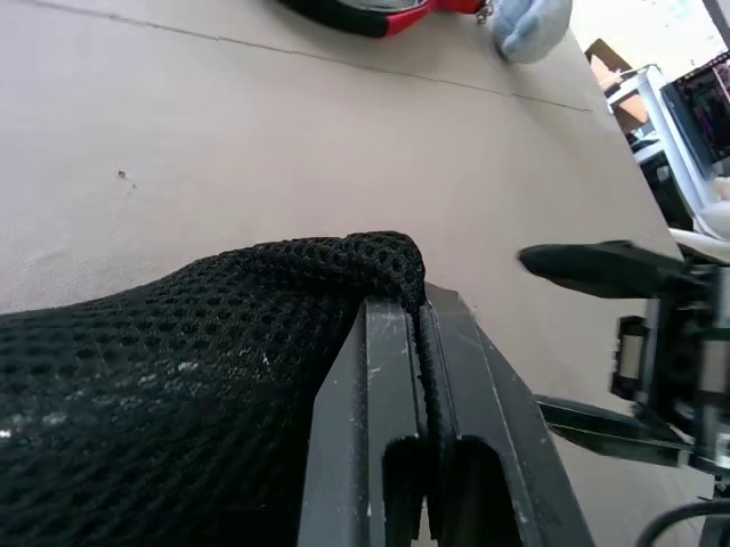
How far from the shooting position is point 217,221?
0.16 metres

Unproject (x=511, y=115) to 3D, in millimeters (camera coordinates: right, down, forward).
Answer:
(122, -134, 376)

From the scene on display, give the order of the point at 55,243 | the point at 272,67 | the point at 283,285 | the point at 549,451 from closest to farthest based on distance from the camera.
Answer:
the point at 549,451, the point at 283,285, the point at 55,243, the point at 272,67

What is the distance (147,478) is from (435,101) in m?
0.29

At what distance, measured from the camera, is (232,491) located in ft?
0.24

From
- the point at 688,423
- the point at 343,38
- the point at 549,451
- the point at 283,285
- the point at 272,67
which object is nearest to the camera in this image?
the point at 549,451

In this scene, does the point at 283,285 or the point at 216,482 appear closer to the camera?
the point at 216,482

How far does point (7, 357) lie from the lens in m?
0.08

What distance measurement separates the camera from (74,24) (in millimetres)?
156

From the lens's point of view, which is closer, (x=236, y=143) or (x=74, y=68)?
(x=74, y=68)

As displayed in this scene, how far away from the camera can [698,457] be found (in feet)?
0.49

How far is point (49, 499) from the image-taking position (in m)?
0.07

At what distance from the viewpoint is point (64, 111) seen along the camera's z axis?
0.14m

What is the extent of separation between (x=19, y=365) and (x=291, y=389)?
0.151ft

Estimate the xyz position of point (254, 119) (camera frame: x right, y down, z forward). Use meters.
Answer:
(-0.048, -0.067, 0.193)

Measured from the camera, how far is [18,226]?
0.400ft

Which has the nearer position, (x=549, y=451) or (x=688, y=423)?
(x=549, y=451)

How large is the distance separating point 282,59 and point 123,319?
17.5cm

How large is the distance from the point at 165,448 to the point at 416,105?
25.9 cm

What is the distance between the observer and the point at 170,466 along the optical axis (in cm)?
7.2

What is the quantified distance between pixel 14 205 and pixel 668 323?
219 mm

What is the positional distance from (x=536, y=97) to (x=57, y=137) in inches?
16.17

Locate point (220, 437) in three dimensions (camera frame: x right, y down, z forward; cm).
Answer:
(-2.4, 2.7, 7.5)
